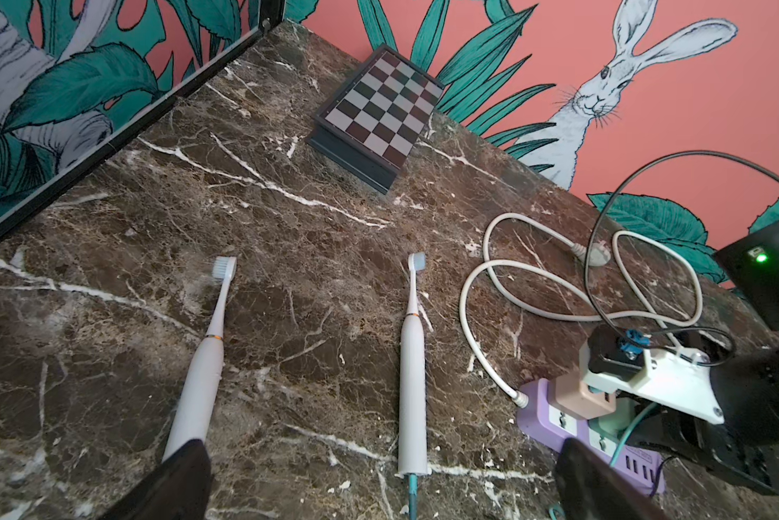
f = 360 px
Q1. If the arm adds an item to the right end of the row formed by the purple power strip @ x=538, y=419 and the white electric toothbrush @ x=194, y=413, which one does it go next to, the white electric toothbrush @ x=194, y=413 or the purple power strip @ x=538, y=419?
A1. the purple power strip

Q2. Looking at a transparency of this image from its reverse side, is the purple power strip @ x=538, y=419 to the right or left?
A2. left

